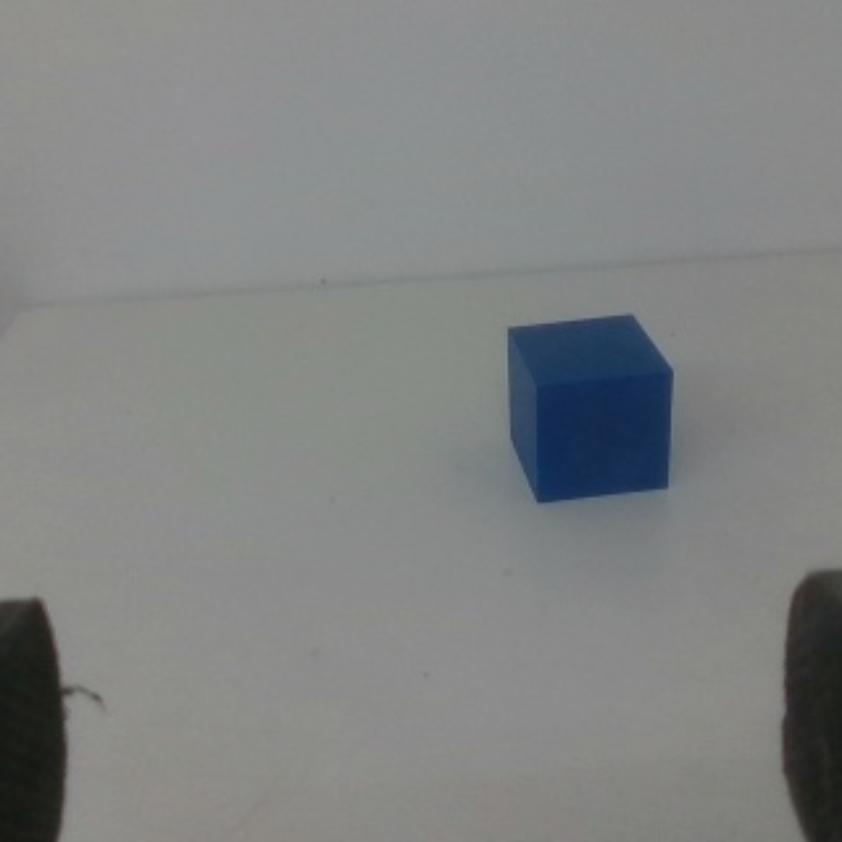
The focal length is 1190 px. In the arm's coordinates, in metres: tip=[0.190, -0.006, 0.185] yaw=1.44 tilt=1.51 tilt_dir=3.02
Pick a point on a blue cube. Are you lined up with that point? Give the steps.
Blue cube: at (593, 409)
Going straight down, the gripper lands: below the picture
Error right in the picture ≈ 0.059 m
Error up in the picture ≈ 0.282 m
Picture right, in the arm's axes = (cos(yaw), sin(yaw)) = (cos(1.44), sin(1.44)) = (0.130, 0.991)
Picture up, in the arm's axes = (-sin(yaw), cos(yaw)) = (-0.991, 0.130)
Move = error right × picture right + error up × picture up = 0.059 × (0.130, 0.991) + 0.282 × (-0.991, 0.130) = (-0.272, 0.095) m
Goal = tip + move = (0.190, -0.006) + (-0.272, 0.095) = (-0.082, 0.089) m
Length of the move = √((-0.272)² + 0.095²) = 0.288 m
Lined up (within 0.02 m)? 0.288 ≥ 0.02, so no
